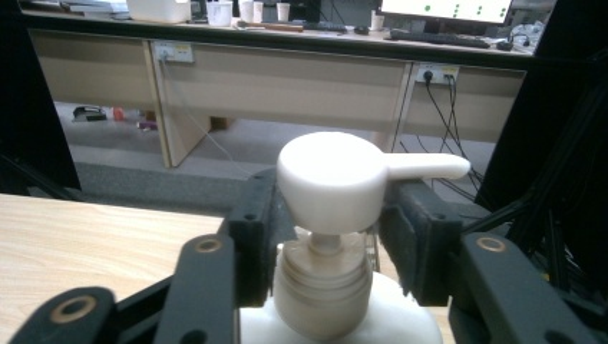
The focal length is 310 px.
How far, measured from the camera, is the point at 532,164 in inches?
43.31

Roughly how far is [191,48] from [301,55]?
493 millimetres

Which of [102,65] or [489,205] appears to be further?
[102,65]

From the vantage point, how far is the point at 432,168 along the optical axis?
89mm

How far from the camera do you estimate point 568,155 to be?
969 mm

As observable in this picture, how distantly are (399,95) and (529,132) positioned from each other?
1.805 ft

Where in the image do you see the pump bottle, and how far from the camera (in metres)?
(337,287), 0.088 metres

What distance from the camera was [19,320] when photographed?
298 mm

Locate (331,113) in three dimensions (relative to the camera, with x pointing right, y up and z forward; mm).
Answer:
(137, 279, 1509)

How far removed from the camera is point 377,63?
1.379 m

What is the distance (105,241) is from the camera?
1.278 ft

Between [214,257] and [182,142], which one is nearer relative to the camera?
[214,257]

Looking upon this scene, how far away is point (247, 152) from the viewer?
1.922 meters

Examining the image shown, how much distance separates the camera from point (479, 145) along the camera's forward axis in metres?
1.618

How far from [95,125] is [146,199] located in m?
1.036

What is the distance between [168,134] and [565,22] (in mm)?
1630

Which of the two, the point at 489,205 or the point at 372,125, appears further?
the point at 372,125

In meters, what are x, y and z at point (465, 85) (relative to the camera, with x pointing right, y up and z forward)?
(0.716, 0.383, 1.372)
